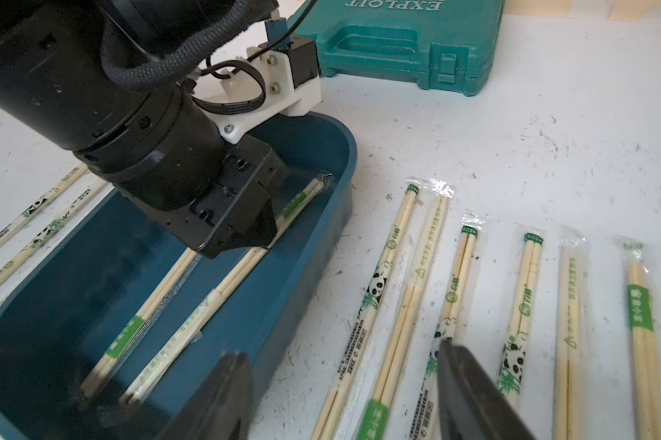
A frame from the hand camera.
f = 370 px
Q: From the wrist cam's point of view, where is the green tool case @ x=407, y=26 relative to the gripper's aim, horizontally and vertically?
A: Needs 7cm right and 3cm up to point at the green tool case.
Q: Along the approach vector, what's the offset from the TCP to the smooth plastic tray @ x=55, y=326?
A: Around 12cm forward.
Q: Which way to the smooth plastic tray @ x=55, y=326 from the tool tip, left or right?
A: The answer is left.
Q: I'd like the distance from the camera to the green tool case.
A: Around 41cm.
